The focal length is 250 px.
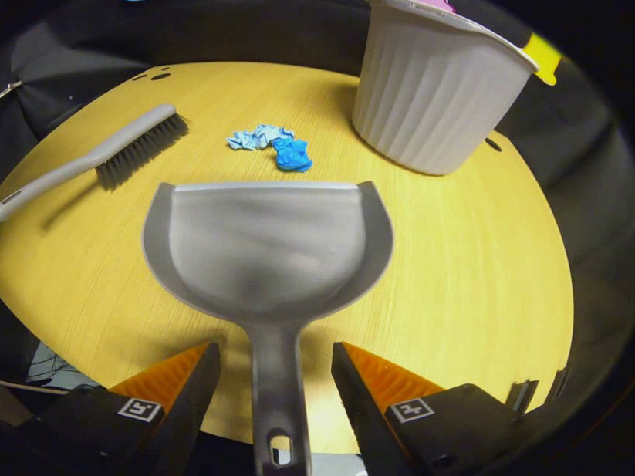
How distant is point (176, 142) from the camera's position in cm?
26.2

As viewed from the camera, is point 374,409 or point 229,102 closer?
point 374,409

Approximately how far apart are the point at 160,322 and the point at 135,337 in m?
0.029

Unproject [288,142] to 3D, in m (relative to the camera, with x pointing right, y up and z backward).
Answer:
(-0.027, 0.117, -0.247)

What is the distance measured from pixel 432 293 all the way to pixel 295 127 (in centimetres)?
28.5

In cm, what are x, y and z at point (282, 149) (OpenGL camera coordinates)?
(-3.4, 10.6, -24.3)

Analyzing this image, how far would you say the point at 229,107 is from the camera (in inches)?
12.62

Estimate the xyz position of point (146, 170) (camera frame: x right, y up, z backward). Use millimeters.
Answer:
(-196, 93, -230)

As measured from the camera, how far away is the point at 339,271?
0.666 feet

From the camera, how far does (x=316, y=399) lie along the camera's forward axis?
0.150 meters

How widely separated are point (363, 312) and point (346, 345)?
0.062 metres

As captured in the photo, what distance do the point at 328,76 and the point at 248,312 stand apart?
0.566m

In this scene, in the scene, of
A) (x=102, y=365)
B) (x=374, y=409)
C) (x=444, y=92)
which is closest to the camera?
(x=374, y=409)

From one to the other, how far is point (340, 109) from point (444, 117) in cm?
20.1

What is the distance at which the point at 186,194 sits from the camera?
0.691 ft

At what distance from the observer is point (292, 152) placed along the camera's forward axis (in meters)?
0.245

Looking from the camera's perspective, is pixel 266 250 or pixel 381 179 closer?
pixel 266 250

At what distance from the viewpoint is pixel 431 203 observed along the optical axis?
279 millimetres

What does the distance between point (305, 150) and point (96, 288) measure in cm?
26.9

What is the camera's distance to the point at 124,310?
151 millimetres

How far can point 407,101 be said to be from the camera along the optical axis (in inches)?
8.56

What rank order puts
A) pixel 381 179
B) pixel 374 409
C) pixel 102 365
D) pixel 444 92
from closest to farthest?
pixel 374 409 < pixel 102 365 < pixel 444 92 < pixel 381 179

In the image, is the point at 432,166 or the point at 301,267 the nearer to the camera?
the point at 301,267
